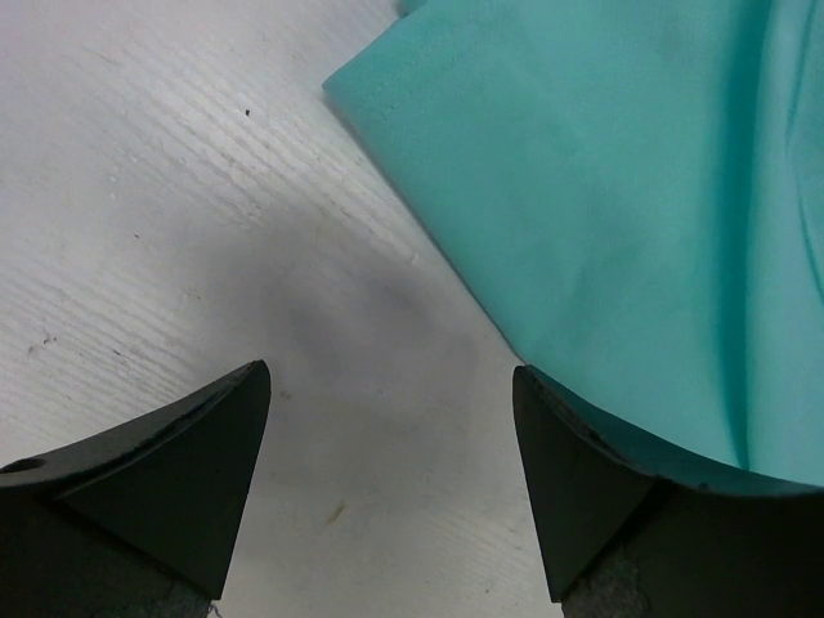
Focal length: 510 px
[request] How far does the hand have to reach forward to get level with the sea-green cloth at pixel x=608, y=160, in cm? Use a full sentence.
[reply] For the fingertips to be even with the sea-green cloth at pixel x=608, y=160, the arm must advance 7.6 cm.
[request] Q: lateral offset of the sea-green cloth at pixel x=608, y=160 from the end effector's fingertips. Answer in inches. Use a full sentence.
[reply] Taken left-right from the claw, the sea-green cloth at pixel x=608, y=160 is located 2.9 in right.
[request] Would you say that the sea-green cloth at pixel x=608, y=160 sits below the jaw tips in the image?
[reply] No.
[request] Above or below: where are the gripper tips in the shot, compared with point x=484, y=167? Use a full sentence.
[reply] In the shot, the gripper tips are below point x=484, y=167.
